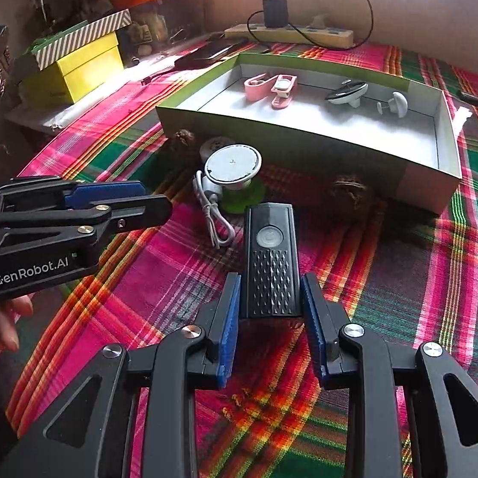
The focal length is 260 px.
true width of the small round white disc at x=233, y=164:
34mm
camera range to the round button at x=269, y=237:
124mm
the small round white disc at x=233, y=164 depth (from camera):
151mm
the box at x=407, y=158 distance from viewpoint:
138mm
